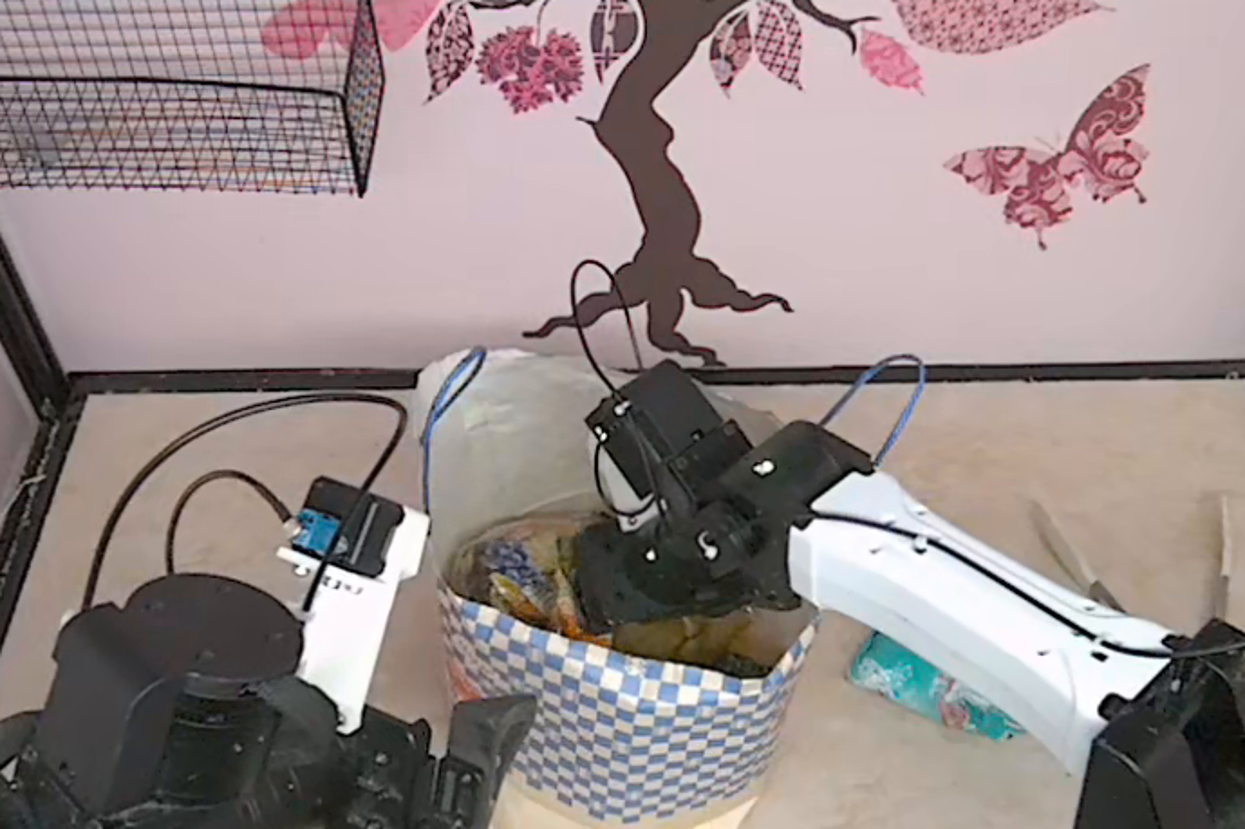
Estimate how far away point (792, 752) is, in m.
0.993
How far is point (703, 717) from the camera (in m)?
0.766
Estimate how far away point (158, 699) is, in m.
0.389
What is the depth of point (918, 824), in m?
0.957
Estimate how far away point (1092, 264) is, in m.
1.195
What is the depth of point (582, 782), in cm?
84.2
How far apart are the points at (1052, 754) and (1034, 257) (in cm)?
73.0
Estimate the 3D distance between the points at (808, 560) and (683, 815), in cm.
29.5
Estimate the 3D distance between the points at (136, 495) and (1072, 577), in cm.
86.9
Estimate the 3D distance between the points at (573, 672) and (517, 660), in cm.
3.7
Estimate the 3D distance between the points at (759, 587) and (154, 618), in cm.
34.8
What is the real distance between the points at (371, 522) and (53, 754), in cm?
13.8
